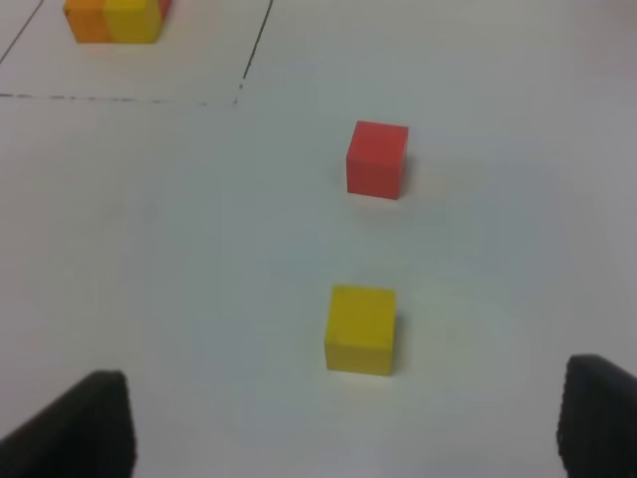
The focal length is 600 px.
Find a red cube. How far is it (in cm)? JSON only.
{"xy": [377, 160], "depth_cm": 42.2}
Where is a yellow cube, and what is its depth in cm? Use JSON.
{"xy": [360, 330], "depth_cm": 34.4}
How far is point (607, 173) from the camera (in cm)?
44.3
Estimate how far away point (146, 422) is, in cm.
35.3
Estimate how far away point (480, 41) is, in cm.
54.5
